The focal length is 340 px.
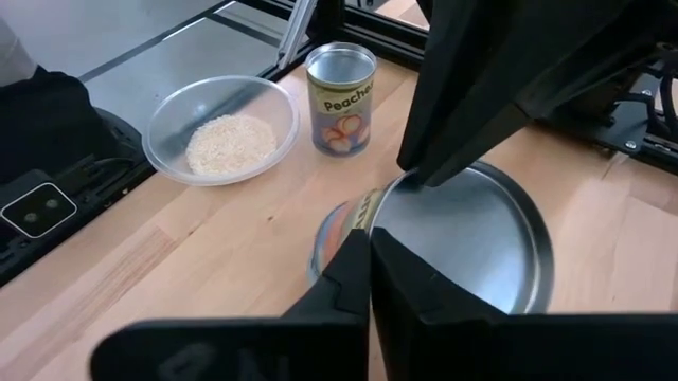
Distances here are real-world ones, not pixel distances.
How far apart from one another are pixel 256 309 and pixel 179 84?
1.749m

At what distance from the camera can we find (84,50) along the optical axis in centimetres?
186.0

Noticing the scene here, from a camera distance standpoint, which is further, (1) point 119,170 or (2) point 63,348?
(1) point 119,170

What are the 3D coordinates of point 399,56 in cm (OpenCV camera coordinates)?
(8.7, -18.8, 48.2)

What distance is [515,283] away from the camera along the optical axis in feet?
0.431

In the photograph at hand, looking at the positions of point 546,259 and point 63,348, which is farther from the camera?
point 63,348

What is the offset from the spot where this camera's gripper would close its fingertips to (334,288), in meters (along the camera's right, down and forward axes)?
(-0.011, 0.001, -0.043)

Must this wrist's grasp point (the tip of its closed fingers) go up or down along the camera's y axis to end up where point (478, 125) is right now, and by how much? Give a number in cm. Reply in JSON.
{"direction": "up", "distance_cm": 3.6}

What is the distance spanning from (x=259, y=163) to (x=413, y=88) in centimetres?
24.2

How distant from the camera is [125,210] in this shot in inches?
13.51

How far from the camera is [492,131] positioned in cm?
9.7

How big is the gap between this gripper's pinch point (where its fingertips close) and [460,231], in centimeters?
4.3

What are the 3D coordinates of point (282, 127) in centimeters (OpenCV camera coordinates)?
(-6.2, -6.9, 38.1)

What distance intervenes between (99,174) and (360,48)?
292 mm

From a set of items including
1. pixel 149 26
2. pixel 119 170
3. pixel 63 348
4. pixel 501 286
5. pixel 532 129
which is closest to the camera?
pixel 501 286

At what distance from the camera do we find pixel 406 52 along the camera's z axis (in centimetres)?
47.6

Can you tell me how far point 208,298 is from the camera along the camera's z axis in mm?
289

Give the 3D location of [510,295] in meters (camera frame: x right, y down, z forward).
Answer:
(0.065, 0.040, 0.129)

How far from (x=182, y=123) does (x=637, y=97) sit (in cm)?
49.9

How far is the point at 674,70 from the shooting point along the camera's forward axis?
347 millimetres

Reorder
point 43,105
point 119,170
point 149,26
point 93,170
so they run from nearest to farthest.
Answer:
point 93,170 < point 119,170 < point 43,105 < point 149,26

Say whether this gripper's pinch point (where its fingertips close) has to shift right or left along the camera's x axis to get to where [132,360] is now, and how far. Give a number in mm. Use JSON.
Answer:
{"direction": "left", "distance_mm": 31}

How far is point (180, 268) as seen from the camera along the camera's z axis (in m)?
0.305

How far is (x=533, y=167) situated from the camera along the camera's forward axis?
375mm

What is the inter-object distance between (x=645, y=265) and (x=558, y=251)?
0.074 meters

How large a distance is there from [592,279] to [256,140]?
35.2 cm

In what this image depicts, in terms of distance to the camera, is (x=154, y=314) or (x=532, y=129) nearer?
(x=154, y=314)
